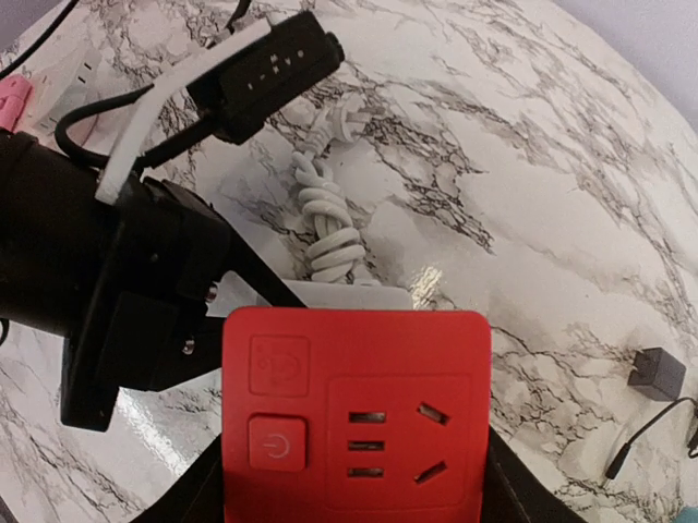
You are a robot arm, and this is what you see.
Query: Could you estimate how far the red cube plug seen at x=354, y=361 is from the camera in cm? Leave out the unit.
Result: 7.5
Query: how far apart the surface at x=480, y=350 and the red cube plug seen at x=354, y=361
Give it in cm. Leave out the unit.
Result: 2.7
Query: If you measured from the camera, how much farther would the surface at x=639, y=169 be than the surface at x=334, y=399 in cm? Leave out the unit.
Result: 17.8
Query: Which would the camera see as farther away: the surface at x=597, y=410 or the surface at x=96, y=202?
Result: surface at x=597, y=410
